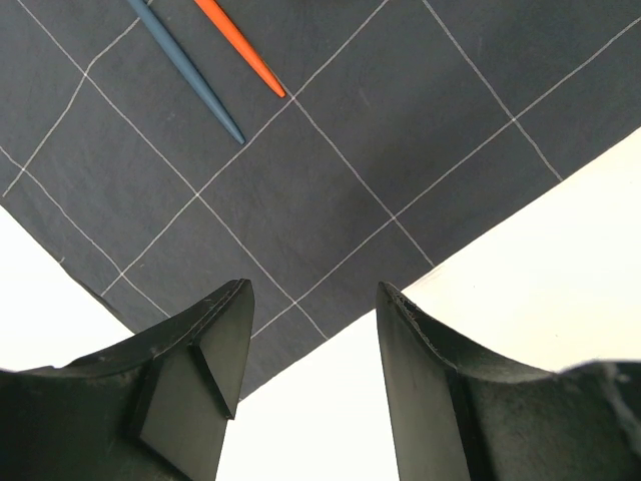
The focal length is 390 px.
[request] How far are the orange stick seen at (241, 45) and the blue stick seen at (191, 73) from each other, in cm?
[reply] 3.5 centimetres
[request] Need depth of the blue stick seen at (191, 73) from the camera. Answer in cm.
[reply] 23.4 centimetres
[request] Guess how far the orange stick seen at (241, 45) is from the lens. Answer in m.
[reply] 0.226 metres
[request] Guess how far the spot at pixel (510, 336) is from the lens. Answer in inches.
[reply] 10.0 inches
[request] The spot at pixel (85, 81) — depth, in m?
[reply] 0.245 metres
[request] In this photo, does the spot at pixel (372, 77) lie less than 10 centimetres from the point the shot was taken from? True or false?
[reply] false
